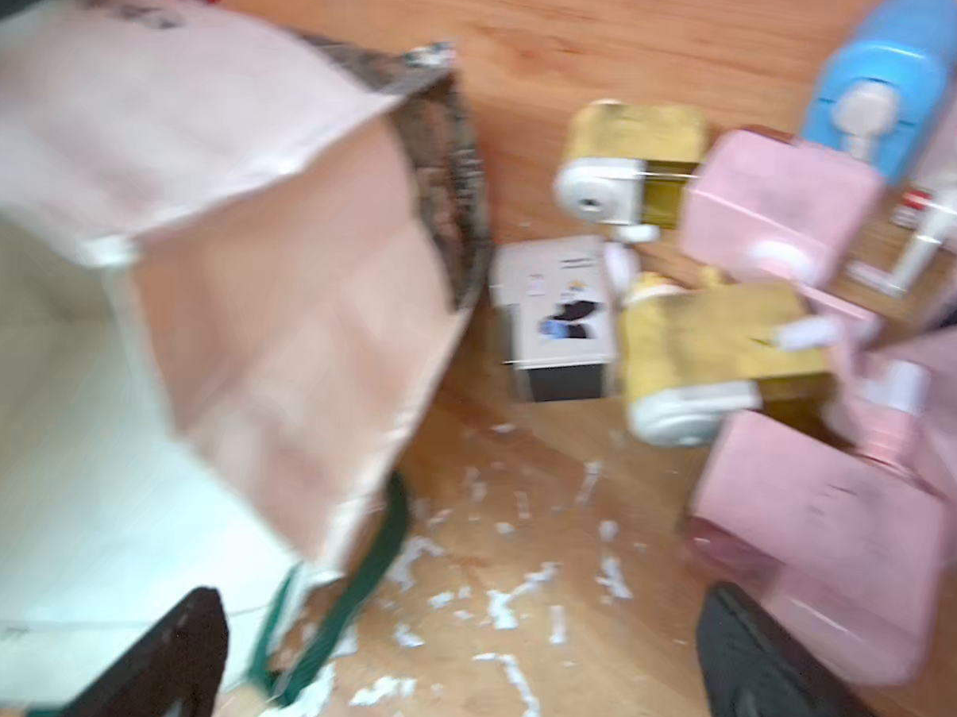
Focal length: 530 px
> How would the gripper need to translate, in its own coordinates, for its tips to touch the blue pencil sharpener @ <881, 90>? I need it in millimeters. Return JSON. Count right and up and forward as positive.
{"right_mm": 213, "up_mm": 60, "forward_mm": 234}
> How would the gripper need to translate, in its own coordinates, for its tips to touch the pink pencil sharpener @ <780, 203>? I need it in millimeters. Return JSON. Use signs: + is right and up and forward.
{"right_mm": 158, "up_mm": 12, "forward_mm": 206}
